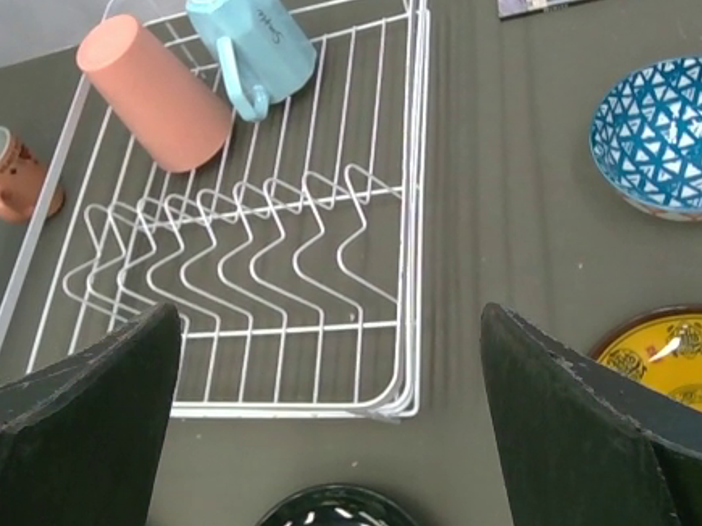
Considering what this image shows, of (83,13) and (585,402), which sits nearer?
(585,402)

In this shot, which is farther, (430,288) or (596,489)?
(430,288)

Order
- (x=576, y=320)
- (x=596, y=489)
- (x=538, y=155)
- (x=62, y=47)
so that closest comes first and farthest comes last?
(x=596, y=489) → (x=576, y=320) → (x=538, y=155) → (x=62, y=47)

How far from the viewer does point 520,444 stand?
119 mm

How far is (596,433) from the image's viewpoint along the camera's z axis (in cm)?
8.5

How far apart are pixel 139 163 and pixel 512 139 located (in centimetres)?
37.6

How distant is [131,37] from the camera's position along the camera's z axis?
0.490 metres

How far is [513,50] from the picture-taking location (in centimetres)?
53.6

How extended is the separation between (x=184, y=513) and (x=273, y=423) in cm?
9.0

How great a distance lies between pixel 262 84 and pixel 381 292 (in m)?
0.223

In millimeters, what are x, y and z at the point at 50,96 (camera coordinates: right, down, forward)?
(-370, -206, 761)

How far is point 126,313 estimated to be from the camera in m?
0.559

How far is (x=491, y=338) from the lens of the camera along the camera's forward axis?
0.459ft

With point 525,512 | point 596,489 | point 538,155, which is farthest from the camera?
point 538,155

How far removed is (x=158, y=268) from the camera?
56.7 cm

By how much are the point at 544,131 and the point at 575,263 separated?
11.7 centimetres

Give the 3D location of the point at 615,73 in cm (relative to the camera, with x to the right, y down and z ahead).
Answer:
(20.9, -15.0, 49.2)

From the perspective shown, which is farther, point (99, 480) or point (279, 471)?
point (279, 471)

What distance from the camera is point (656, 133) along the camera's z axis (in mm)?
441

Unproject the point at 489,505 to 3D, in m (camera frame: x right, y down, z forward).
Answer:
(0.085, 0.148, 0.394)

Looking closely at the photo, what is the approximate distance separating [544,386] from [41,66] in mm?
866

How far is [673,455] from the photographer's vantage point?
0.221 feet

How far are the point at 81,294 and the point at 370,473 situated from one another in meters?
0.333
